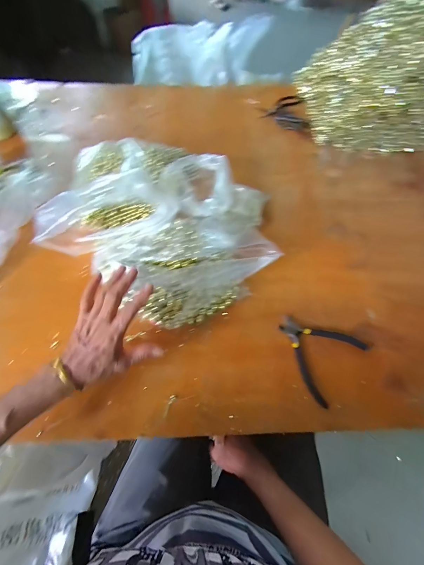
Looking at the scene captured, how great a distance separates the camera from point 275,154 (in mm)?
653

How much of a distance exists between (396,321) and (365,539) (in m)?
0.859

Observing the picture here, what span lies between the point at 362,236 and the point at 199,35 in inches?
48.49

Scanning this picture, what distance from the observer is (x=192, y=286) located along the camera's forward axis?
46.0 cm

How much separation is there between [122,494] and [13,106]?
0.906 meters

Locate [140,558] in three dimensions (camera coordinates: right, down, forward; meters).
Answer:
(-0.062, 0.241, 0.221)

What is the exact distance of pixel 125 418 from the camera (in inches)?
14.93

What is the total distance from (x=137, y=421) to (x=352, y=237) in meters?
0.529

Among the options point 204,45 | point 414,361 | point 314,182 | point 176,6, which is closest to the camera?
point 414,361

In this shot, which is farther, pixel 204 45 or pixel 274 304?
pixel 204 45

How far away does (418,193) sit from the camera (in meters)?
0.576

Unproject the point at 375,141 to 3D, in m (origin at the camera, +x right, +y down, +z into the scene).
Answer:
(0.400, -0.347, 0.621)

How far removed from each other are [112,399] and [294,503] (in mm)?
303

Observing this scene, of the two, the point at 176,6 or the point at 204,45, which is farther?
the point at 176,6

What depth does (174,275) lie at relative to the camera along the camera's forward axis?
1.513 ft

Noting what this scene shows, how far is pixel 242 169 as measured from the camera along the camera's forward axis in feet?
2.048

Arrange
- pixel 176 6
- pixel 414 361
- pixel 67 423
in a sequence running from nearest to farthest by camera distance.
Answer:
1. pixel 67 423
2. pixel 414 361
3. pixel 176 6

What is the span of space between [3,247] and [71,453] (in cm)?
63.2

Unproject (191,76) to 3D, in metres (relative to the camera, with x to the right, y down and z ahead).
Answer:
(-0.092, -0.924, 1.134)

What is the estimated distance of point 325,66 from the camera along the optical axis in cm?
68.4

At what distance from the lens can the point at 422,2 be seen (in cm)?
59.4

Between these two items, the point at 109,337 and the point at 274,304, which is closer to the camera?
the point at 109,337

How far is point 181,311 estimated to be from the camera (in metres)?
0.445
